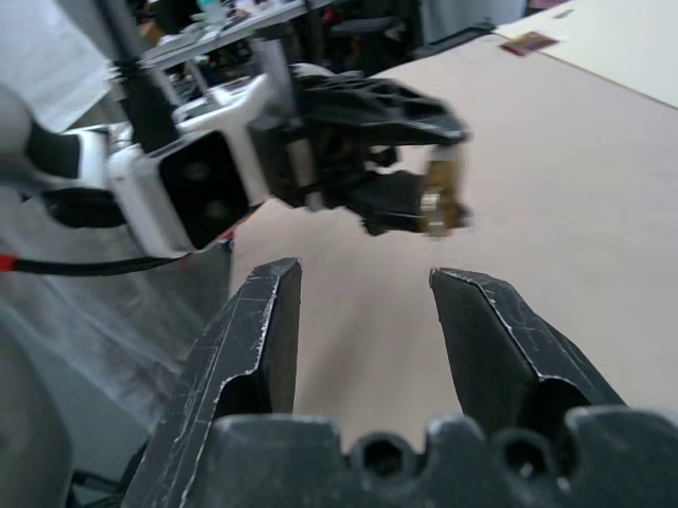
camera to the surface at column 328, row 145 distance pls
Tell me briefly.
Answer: Depth: 17.7 cm.
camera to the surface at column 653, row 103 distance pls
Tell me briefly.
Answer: I'd say 36.2 cm.
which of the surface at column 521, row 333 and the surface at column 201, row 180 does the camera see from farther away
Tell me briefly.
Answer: The surface at column 201, row 180 is more distant.
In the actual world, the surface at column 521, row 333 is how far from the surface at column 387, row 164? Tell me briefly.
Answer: I'd say 13.2 cm.
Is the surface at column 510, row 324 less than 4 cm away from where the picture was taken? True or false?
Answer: False
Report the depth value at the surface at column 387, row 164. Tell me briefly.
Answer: Depth: 18.7 cm.
